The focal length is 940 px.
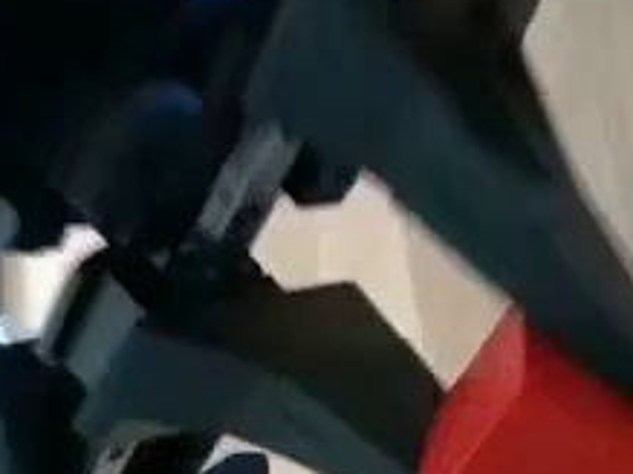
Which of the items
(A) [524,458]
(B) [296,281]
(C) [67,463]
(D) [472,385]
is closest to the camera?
(A) [524,458]

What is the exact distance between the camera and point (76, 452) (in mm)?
181

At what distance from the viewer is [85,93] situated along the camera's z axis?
0.492 ft

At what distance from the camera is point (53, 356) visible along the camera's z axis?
16.9 centimetres

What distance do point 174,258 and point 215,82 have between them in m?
0.036

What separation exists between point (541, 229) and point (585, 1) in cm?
26.4

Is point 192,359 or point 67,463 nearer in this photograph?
point 192,359

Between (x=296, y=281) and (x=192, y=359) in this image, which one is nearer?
(x=192, y=359)

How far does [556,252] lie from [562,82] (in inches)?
9.84

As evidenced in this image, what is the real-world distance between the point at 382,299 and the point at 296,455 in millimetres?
241

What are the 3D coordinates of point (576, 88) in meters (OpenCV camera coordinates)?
(0.098, -0.056, 0.355)

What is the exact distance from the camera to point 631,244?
0.321 metres

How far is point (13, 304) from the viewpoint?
58.6cm

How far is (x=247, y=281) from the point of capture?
177mm

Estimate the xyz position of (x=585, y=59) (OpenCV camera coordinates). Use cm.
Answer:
(10.2, -6.7, 35.7)

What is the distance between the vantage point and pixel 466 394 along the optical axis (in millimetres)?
142

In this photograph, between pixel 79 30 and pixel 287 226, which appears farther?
pixel 287 226

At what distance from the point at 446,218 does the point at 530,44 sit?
263mm

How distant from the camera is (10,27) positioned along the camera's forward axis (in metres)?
0.139

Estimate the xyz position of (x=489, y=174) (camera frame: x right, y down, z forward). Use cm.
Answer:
(2.4, -0.8, 12.9)

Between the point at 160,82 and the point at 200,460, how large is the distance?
0.102m

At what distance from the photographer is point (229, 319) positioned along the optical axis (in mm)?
162

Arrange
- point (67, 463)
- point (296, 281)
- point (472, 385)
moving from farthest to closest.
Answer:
point (296, 281)
point (67, 463)
point (472, 385)
